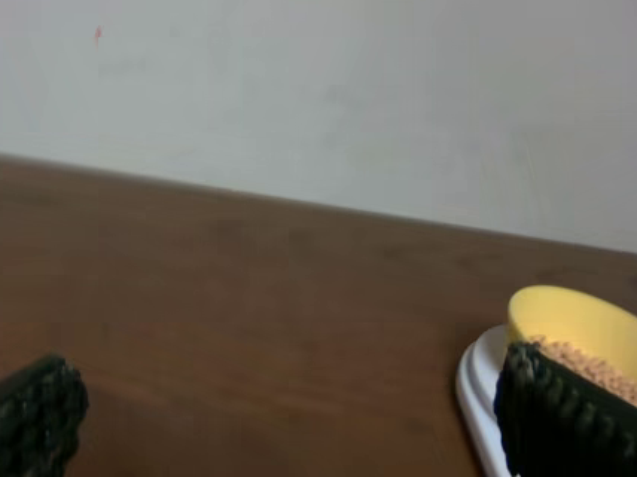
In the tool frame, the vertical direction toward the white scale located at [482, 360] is down.
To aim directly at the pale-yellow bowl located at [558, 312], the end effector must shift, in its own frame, down.
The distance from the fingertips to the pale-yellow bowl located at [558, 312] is 35.2 cm.
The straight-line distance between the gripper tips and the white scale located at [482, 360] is 30.5 cm.
